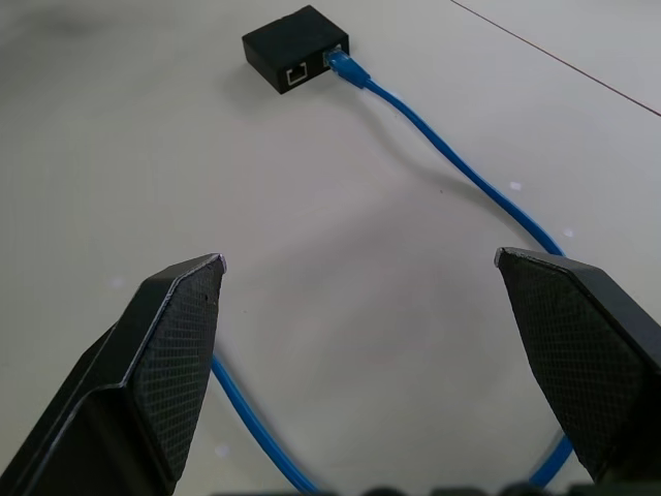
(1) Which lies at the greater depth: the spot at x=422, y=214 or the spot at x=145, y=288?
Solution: The spot at x=422, y=214.
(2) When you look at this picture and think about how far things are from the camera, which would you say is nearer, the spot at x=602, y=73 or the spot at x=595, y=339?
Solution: The spot at x=595, y=339.
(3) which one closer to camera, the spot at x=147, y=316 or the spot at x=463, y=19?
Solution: The spot at x=147, y=316.
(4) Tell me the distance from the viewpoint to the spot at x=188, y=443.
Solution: 7.2 cm.
